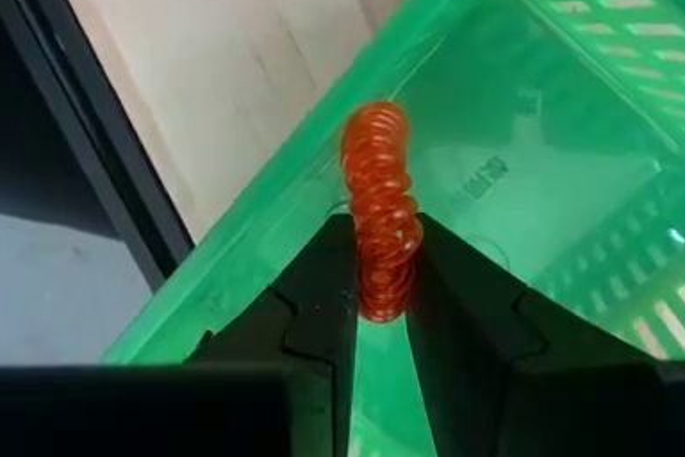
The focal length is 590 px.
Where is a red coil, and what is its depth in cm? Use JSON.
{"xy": [384, 207], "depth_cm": 9.3}
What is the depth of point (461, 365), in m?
0.07
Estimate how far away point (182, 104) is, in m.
0.16
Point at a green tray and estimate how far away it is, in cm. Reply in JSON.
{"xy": [643, 159], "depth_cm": 14.4}
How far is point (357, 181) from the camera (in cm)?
9.5
